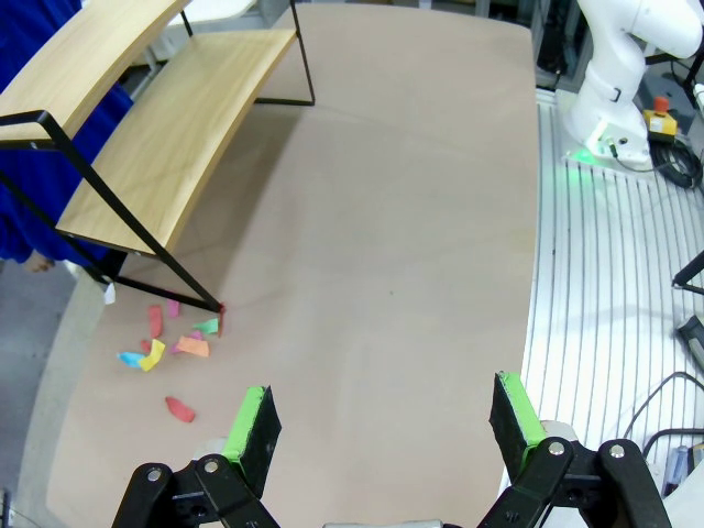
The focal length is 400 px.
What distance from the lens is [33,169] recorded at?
50.5cm

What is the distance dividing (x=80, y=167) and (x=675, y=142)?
1145 mm

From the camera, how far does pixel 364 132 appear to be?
2.072 feet

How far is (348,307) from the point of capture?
503 mm

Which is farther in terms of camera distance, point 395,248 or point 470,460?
point 395,248

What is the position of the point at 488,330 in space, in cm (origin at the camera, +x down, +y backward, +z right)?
(7.4, -47.3, 16.4)

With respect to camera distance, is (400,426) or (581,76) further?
(581,76)

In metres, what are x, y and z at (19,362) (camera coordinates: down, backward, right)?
(0.470, -1.474, -1.728)

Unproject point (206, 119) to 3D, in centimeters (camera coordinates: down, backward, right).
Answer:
(-19.0, -45.2, -18.9)

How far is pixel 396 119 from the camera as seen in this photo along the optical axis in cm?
64.0

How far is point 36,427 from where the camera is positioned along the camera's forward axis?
133.2 cm

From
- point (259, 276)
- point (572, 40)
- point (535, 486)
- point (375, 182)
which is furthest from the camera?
point (572, 40)

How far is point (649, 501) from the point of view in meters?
0.062

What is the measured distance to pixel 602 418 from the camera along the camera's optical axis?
52.6cm

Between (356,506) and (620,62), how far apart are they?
833 millimetres

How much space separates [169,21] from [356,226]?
14.11 inches

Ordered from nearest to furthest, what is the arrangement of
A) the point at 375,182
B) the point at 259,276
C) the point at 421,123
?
the point at 259,276 → the point at 375,182 → the point at 421,123

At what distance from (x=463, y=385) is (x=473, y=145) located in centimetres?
37.6

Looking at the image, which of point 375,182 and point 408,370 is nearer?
point 408,370

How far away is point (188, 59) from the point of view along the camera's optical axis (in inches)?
20.63

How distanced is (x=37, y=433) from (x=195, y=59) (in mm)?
1831

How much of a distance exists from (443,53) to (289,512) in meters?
0.833

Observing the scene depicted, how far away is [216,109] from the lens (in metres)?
0.459
